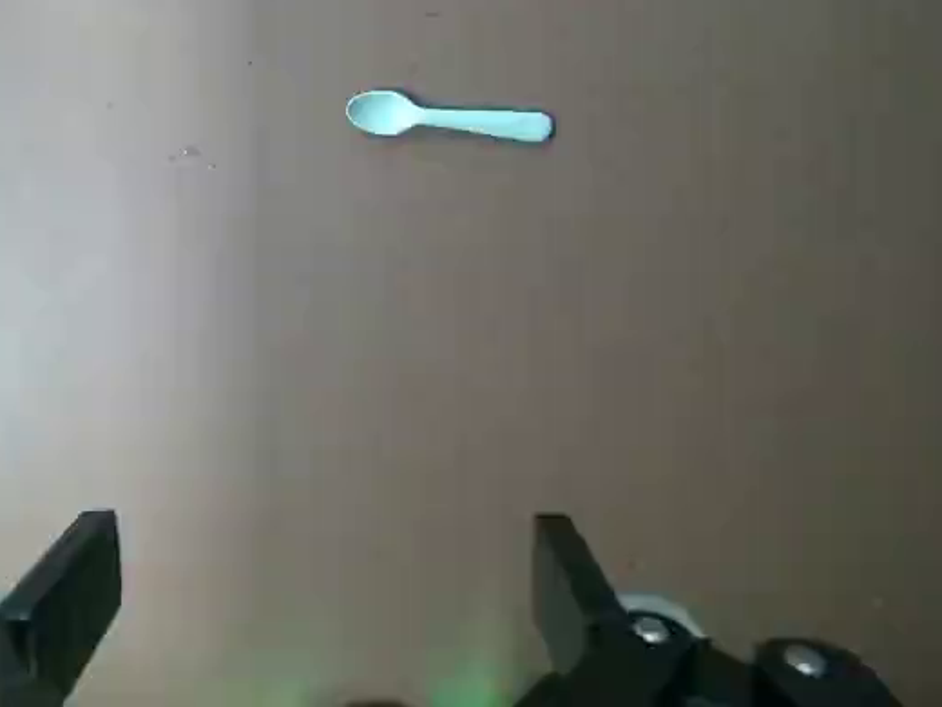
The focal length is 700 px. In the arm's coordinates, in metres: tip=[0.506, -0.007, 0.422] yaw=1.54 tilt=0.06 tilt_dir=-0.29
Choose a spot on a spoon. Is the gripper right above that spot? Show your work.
Spoon: at (386, 113)
Going straight down, the gripper lands at: (369, 254)
Gap right in the image ~ 0.015 m
Gap up in the image ~ 0.110 m
Image right, in the arm's axes = (cos(yaw), sin(yaw)) = (cos(1.54), sin(1.54)) = (0.031, 1.000)
Image up, in the arm's axes = (-sin(yaw), cos(yaw)) = (-1.000, 0.031)
Move = gap right * image right + gap up * image up = 0.015 * (0.031, 1.000) + 0.110 * (-1.000, 0.031) = (-0.110, 0.018) m
New position = tip + move = (0.506, -0.007) + (-0.110, 0.018) = (0.396, 0.011) m
Length of the move = sqrt((-0.110)**2 + 0.018**2) = 0.111 m
Lined up (within 0.02 m)? 0.111 >= 0.02, so no
